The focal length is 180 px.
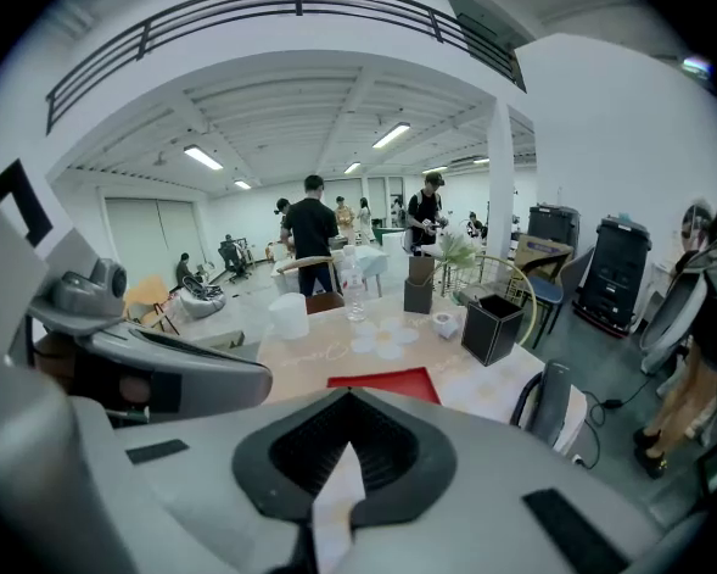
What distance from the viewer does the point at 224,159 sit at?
8.428ft

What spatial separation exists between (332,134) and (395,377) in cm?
362.6

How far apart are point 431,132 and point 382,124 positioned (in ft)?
3.475

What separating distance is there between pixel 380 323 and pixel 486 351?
11.17 inches

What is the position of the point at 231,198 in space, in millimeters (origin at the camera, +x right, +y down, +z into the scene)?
(-3385, -2429, 4080)

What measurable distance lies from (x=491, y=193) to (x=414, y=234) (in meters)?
1.166

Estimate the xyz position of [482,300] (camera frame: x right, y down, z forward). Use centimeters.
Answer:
(26.6, 2.7, 35.1)

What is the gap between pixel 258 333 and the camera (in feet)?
6.683

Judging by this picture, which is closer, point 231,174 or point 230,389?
point 230,389

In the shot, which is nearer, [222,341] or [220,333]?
[222,341]

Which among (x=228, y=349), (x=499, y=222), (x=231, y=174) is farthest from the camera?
(x=231, y=174)

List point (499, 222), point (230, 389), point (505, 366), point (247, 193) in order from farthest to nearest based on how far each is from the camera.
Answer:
point (247, 193) > point (499, 222) > point (505, 366) > point (230, 389)

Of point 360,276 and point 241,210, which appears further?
point 241,210

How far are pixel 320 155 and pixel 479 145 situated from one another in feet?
12.809

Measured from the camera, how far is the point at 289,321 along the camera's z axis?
1.548 ft

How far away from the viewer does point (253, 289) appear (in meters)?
3.399

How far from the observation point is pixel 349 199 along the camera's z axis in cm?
495.5

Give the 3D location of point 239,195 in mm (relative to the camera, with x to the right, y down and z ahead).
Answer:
(-3183, -2488, 4126)

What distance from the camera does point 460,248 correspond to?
0.462 meters

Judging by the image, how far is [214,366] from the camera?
0.073m

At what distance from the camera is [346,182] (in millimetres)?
4788

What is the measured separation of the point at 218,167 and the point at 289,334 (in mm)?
3572

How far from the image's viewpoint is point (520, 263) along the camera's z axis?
5.325ft
